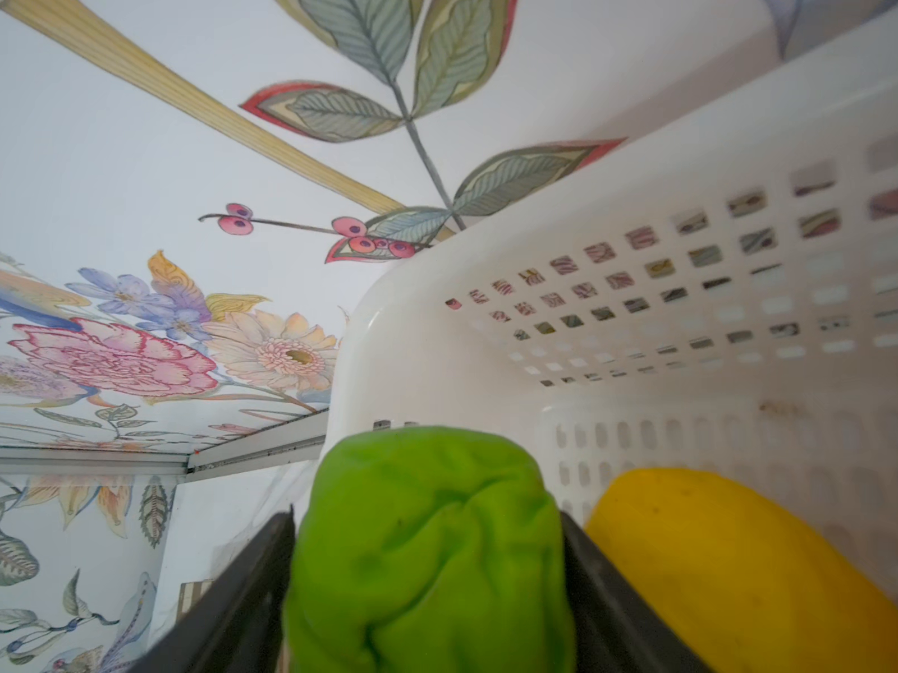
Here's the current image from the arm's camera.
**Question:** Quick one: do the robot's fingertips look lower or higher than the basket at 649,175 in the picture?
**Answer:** lower

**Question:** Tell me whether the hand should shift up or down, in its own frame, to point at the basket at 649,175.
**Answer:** up

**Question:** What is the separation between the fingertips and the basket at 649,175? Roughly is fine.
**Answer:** approximately 10cm

